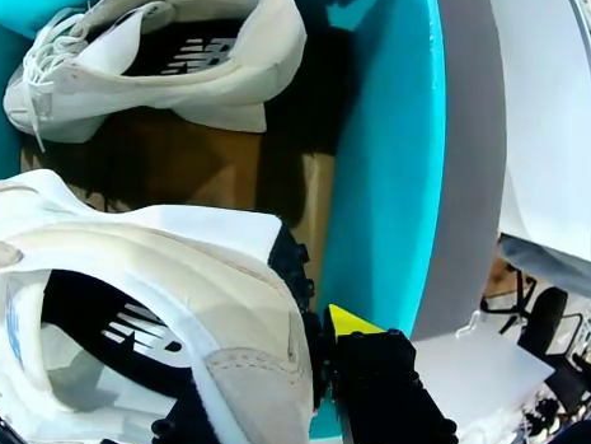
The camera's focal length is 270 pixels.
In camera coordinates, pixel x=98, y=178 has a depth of 20 centimetres.
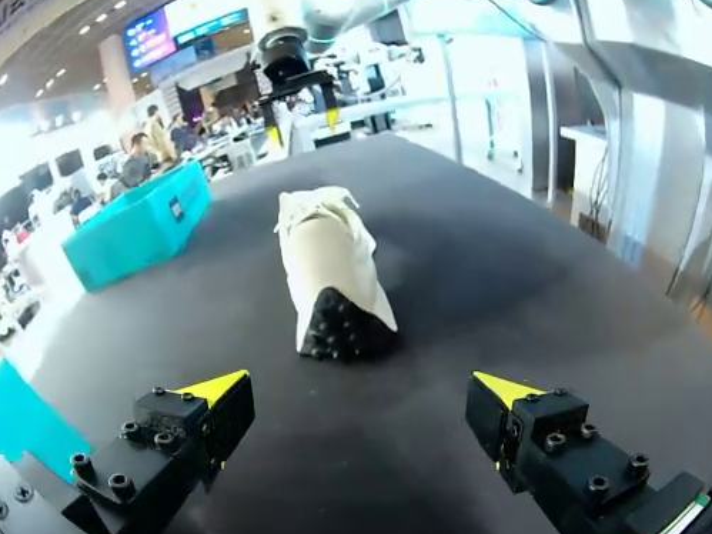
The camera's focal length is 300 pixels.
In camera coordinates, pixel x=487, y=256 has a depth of 34 centimetres.
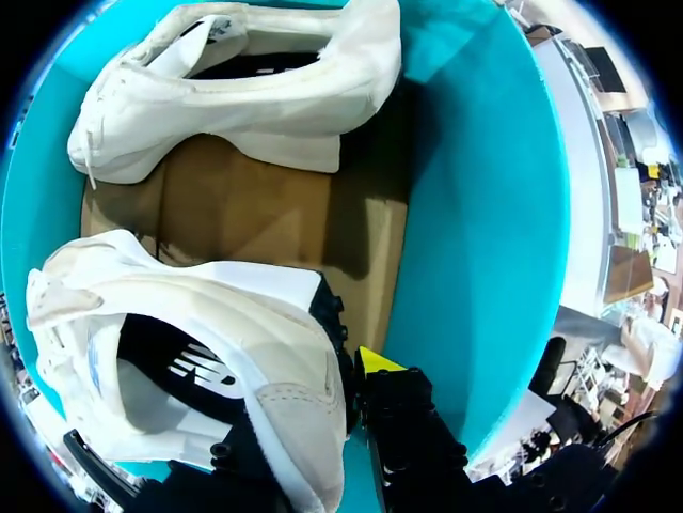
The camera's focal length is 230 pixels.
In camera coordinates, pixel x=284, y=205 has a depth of 16 centimetres.
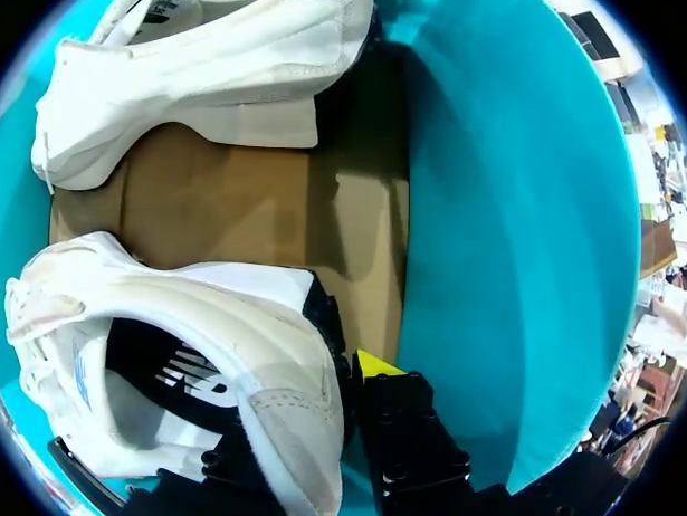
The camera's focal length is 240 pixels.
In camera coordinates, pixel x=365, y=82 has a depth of 14 centimetres.
